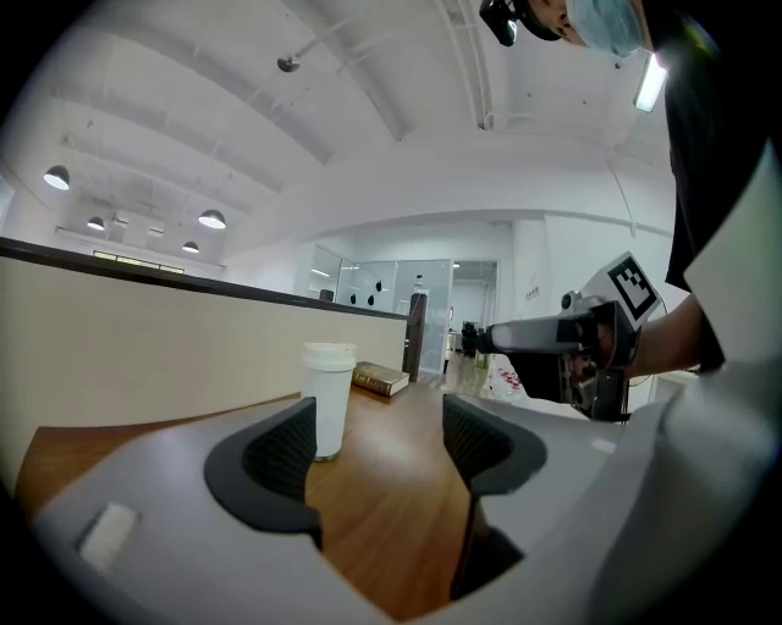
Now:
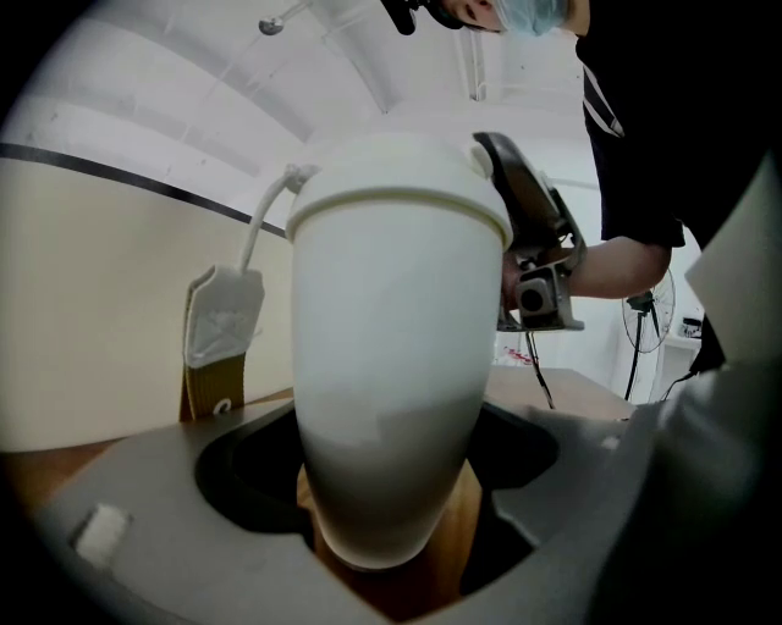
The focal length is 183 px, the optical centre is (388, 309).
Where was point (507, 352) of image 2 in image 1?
[501, 373]
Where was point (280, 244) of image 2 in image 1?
[297, 309]
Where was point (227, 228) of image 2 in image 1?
[268, 307]
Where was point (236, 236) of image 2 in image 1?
[272, 310]
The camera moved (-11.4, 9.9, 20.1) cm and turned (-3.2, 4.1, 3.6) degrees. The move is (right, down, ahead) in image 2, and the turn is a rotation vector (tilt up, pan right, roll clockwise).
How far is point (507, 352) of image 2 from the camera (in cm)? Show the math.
Match in image 1: (501, 373)
Lens distortion: too large to triangulate
Estimated depth: about 182.6 cm
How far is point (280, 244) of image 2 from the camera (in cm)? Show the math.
Match in image 1: (297, 309)
Lens distortion: too large to triangulate
Estimated depth: about 27.3 cm
